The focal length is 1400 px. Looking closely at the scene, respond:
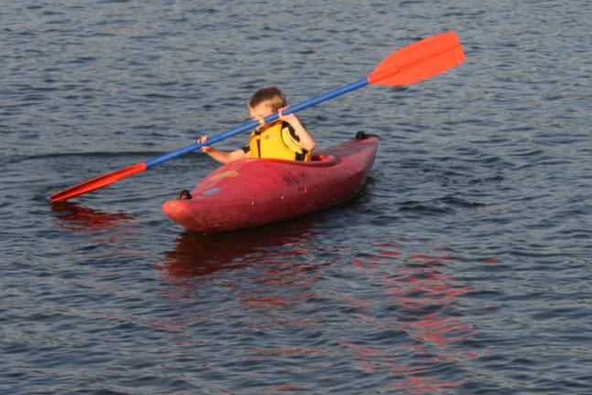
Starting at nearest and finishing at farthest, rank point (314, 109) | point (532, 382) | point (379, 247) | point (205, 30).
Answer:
1. point (532, 382)
2. point (379, 247)
3. point (314, 109)
4. point (205, 30)

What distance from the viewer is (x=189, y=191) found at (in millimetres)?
13559

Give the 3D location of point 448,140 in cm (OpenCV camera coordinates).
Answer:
(173, -65, 1588)

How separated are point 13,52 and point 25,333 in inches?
398

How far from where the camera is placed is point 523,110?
55.5 ft

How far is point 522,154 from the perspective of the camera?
50.0 feet

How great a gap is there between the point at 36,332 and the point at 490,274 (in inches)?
150

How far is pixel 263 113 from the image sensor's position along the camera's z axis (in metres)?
13.4

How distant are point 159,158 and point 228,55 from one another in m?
6.52

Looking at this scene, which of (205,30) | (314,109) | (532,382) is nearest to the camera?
(532,382)

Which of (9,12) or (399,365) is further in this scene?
(9,12)

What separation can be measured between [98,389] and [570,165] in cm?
679

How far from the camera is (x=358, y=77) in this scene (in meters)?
18.8

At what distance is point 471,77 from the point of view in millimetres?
18540

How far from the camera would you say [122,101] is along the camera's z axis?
58.4 ft

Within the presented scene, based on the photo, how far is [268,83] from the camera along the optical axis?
18.5 metres

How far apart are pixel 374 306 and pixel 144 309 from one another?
1852mm

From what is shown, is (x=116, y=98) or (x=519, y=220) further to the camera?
(x=116, y=98)

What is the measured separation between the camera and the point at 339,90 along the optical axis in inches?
546

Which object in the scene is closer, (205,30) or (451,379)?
(451,379)

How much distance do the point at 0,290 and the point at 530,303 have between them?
173 inches

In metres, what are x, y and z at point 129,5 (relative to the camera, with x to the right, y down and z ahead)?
(-2.75, -3.17, 23.15)

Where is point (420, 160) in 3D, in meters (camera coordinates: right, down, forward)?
(1.36, -0.41, 15.23)
